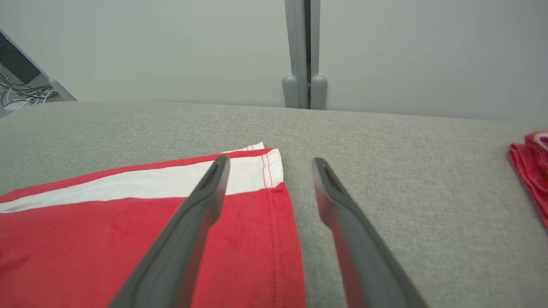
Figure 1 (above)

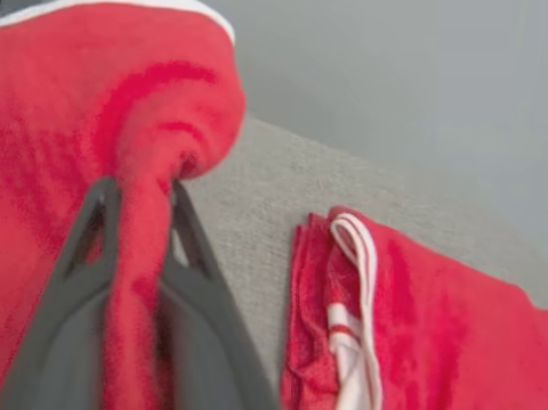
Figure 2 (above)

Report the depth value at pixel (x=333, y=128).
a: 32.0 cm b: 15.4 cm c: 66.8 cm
c
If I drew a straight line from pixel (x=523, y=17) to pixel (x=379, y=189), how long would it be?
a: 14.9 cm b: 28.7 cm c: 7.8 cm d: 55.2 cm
b
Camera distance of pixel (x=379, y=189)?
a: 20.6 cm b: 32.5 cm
b
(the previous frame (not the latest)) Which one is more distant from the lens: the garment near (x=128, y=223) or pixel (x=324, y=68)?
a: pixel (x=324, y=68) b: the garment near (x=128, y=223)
a
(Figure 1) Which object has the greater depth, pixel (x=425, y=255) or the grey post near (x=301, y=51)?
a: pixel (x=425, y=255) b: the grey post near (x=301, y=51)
b
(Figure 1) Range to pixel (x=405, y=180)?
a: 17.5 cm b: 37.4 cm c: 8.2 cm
a
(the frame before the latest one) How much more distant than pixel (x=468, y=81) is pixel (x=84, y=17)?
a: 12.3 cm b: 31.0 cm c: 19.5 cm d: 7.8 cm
a
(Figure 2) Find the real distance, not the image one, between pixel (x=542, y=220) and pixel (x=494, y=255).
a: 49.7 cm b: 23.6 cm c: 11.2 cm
a
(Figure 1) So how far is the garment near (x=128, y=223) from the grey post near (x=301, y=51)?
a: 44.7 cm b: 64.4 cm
a
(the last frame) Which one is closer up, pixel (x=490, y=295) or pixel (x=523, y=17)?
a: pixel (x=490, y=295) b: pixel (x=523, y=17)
a
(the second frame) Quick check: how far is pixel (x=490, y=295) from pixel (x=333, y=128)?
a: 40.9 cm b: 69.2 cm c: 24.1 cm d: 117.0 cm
a
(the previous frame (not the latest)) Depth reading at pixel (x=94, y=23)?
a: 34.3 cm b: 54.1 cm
b
